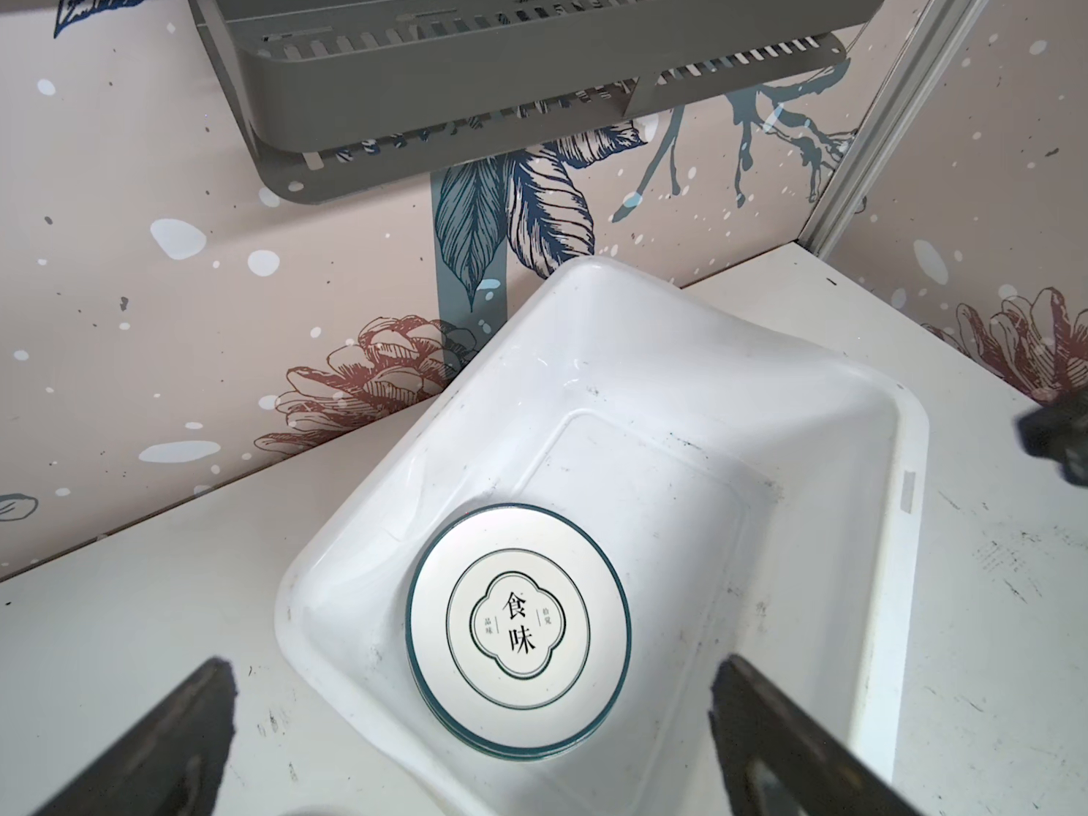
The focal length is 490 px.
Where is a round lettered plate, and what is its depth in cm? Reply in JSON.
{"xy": [515, 603], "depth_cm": 41.6}
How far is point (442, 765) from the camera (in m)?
0.245
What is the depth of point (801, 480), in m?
0.470
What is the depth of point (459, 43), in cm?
19.1
